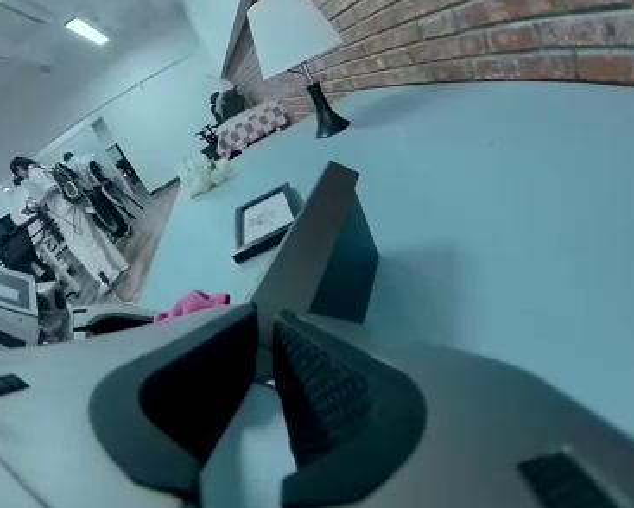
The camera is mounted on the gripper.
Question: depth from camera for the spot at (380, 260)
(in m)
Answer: 0.265 meters

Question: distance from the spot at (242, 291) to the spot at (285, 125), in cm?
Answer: 198.9 centimeters

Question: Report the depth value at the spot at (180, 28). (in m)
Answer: 2.913 meters

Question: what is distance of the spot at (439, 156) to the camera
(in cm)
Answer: 34.4 centimeters

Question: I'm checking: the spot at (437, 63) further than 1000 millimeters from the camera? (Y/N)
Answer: N

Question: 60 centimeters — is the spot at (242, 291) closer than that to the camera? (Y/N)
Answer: Y

